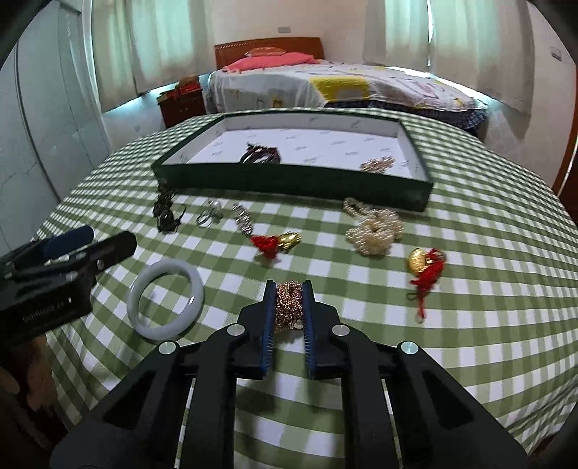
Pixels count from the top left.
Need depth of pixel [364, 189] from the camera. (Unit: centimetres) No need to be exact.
I'd say 20 centimetres.
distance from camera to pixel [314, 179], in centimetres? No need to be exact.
Roughly 20 centimetres.
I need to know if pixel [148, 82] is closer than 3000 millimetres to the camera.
Yes.
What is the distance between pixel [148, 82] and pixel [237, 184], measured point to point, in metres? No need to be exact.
Straight line: 2.47 metres.
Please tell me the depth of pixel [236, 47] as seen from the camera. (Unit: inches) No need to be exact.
The depth is 71 inches.
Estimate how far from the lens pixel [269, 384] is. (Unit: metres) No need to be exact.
0.10 metres.
